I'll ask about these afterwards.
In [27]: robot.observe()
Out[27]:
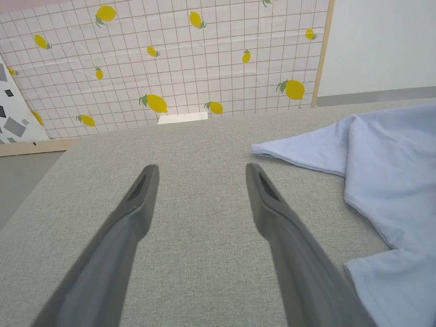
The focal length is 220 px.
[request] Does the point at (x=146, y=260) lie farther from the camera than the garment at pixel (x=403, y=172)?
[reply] No.
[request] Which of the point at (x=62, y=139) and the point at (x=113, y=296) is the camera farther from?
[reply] point at (x=62, y=139)
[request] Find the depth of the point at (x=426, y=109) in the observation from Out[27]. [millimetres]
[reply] 314
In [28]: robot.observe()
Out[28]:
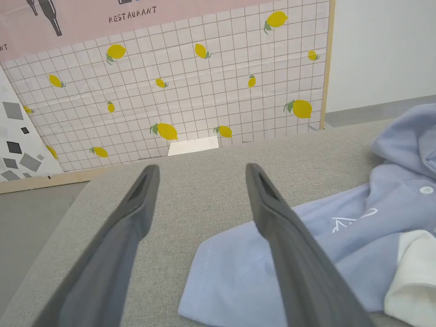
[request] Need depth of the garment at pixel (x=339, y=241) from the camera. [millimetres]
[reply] 234
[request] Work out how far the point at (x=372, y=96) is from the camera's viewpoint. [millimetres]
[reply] 1183
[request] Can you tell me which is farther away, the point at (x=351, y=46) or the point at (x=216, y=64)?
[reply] point at (x=351, y=46)
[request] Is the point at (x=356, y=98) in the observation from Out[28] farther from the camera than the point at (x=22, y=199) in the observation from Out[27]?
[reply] Yes.
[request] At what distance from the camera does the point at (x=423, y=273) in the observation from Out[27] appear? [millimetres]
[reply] 211
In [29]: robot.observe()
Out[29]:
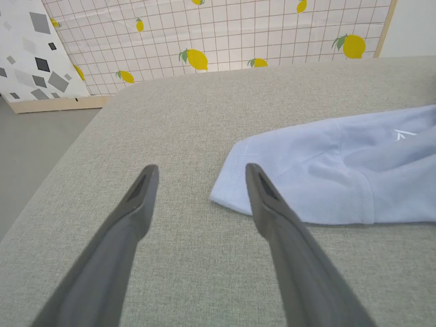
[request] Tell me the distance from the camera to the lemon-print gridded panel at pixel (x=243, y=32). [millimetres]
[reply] 818
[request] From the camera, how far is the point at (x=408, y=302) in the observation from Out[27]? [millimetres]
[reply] 196
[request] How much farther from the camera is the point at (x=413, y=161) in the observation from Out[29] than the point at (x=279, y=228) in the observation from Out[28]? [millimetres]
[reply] 123
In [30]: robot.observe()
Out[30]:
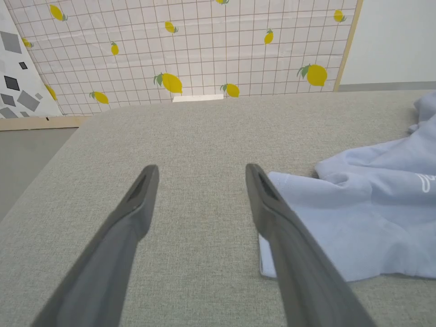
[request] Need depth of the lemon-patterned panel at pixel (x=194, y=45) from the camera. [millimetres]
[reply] 818
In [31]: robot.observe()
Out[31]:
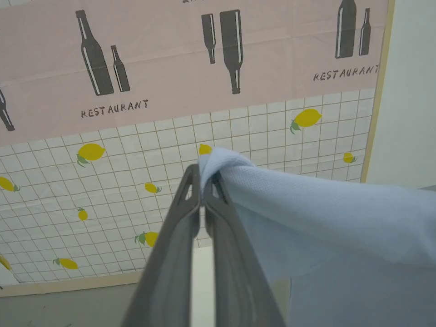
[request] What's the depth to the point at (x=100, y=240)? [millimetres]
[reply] 705
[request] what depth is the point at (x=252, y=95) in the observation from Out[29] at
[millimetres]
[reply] 336
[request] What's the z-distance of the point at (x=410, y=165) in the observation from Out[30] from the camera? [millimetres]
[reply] 265
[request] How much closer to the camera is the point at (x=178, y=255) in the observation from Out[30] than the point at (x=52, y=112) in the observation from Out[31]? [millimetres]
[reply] 290
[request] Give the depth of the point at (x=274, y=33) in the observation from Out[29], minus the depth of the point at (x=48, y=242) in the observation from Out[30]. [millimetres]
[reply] 598
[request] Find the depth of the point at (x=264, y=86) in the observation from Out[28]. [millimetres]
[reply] 908
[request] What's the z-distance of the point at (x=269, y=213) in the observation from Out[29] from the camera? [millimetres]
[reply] 85
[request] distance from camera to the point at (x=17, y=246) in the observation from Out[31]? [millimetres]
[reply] 669
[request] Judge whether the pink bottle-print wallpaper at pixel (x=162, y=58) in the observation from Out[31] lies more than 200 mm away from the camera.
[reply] Yes.
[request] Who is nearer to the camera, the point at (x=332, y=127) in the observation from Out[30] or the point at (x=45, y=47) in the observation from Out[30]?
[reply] point at (x=332, y=127) in the observation from Out[30]
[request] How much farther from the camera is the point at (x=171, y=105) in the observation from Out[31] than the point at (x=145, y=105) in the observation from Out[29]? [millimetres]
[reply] 181
